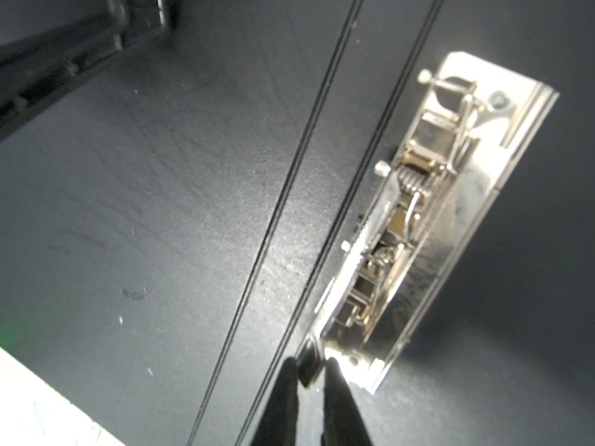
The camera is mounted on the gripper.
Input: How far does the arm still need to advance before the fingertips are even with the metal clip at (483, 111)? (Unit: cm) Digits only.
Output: 1.8
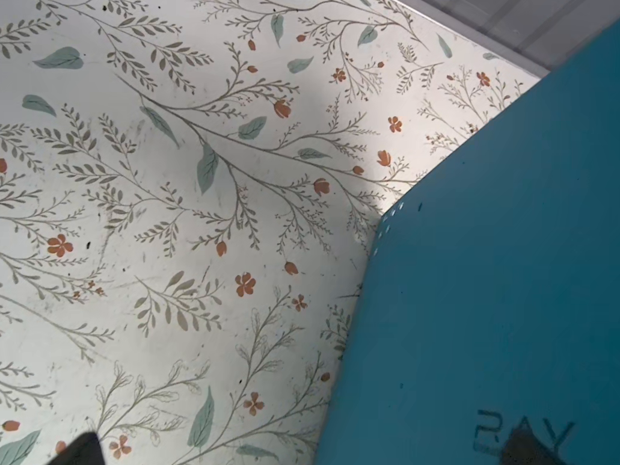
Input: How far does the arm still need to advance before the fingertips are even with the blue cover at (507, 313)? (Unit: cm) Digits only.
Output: 5.6
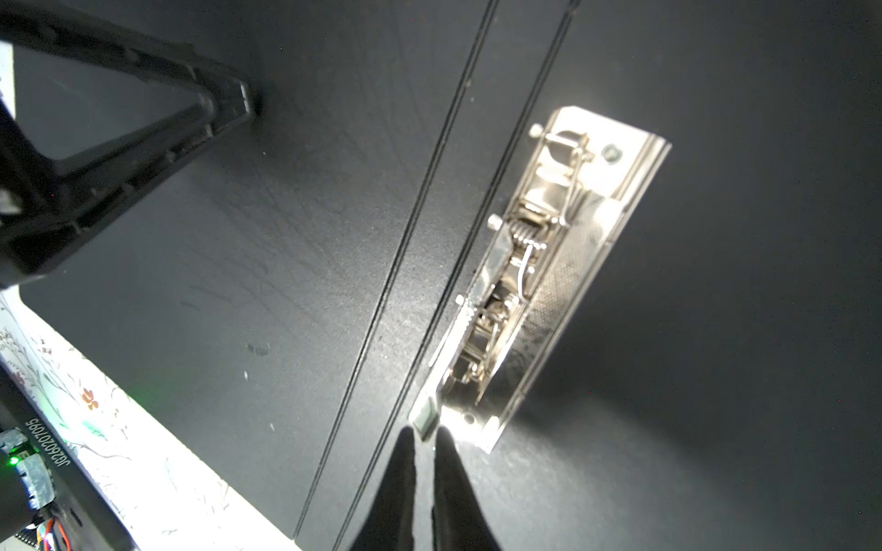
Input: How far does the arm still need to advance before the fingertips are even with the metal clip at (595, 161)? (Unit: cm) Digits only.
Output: 2.1
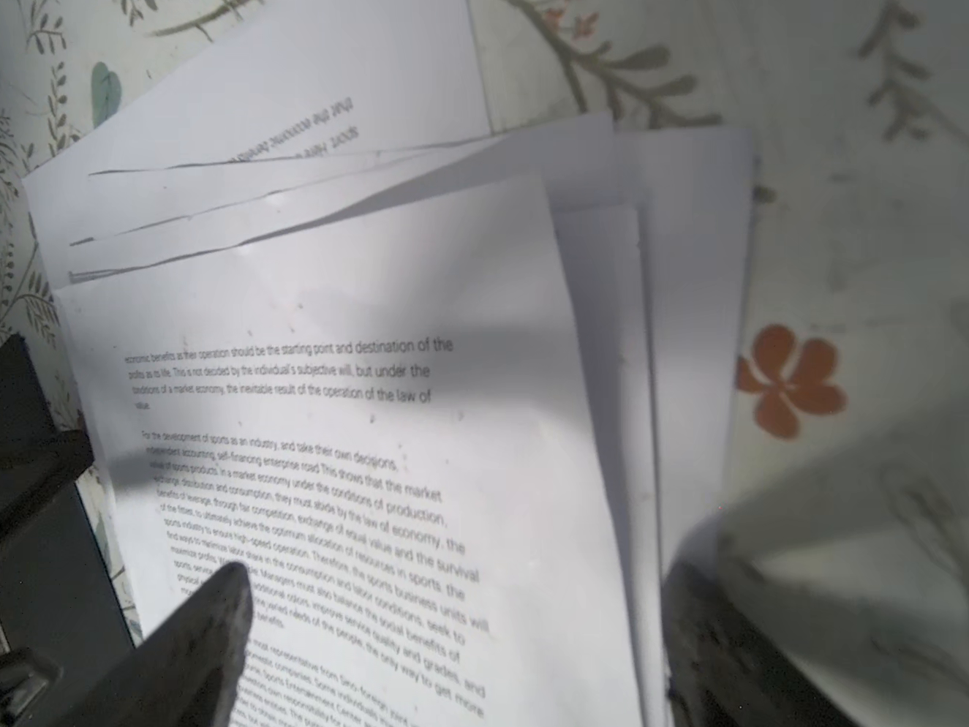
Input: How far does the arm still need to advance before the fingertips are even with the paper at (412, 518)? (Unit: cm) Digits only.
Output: 3.0
